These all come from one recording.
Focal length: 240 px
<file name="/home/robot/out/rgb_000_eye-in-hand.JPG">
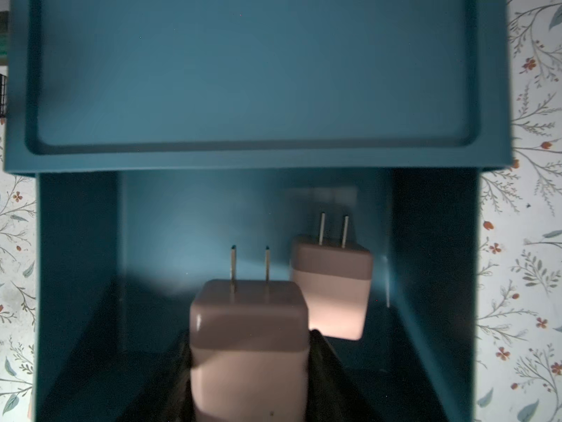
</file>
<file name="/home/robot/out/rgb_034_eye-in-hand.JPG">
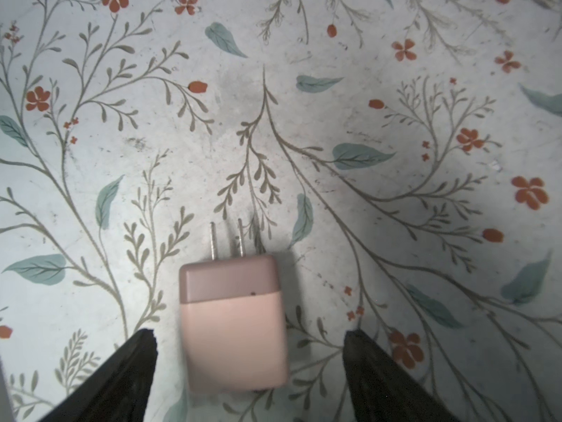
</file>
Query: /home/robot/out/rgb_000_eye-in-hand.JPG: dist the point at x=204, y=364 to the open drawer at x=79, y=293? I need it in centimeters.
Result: roughly 10.9 centimeters
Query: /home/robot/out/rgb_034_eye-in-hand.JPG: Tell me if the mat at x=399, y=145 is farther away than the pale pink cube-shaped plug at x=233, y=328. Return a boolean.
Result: true
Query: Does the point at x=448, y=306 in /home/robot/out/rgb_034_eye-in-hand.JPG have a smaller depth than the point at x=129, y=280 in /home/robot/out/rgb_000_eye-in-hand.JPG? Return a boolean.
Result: true
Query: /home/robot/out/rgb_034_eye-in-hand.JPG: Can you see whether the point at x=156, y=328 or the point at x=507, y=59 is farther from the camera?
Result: the point at x=507, y=59
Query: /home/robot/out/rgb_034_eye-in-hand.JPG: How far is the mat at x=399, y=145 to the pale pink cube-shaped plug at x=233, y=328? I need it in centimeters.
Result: roughly 11.9 centimeters
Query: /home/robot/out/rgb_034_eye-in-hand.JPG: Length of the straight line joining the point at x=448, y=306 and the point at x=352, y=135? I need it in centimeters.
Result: roughly 9.1 centimeters
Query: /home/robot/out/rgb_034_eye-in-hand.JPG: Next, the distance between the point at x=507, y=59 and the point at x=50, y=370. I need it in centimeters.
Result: roughly 28.5 centimeters
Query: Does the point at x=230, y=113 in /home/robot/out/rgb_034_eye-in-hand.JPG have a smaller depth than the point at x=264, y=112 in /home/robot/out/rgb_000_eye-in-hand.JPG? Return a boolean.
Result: false
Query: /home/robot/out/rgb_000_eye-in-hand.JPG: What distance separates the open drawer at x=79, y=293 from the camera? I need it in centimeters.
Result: roughly 12.6 centimeters
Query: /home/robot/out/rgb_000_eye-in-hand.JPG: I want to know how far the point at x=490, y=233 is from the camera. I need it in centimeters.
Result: roughly 30.8 centimeters
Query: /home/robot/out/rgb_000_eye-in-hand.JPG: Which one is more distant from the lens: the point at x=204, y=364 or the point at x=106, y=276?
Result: the point at x=106, y=276
